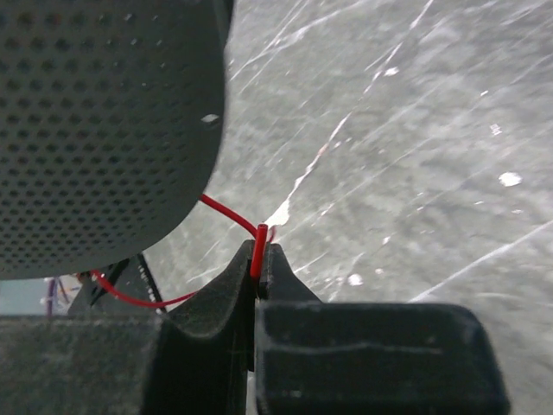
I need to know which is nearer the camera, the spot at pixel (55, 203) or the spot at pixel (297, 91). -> the spot at pixel (55, 203)
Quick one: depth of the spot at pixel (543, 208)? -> 6.6 in
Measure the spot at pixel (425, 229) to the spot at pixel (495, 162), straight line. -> 1.9 in
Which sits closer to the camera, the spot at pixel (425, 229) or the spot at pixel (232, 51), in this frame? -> the spot at pixel (425, 229)
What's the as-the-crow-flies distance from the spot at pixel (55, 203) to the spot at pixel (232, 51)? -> 13.9 in
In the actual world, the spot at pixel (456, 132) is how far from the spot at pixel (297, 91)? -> 5.7 in
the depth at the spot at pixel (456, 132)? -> 8.2 in
